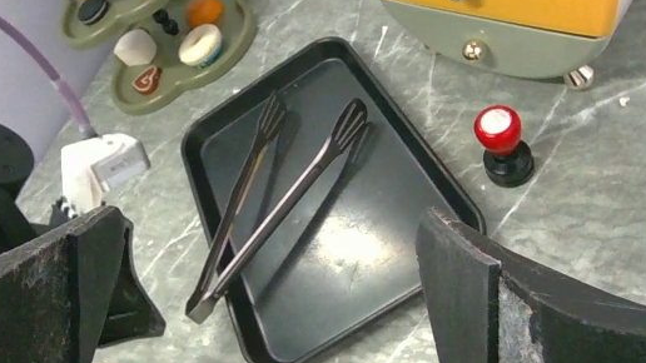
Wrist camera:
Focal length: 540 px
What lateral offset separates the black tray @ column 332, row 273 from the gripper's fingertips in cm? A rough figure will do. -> Approximately 5 centimeters to the right.
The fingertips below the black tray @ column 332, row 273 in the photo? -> No.
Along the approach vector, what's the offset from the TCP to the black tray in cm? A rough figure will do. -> That'd be 16 centimeters.
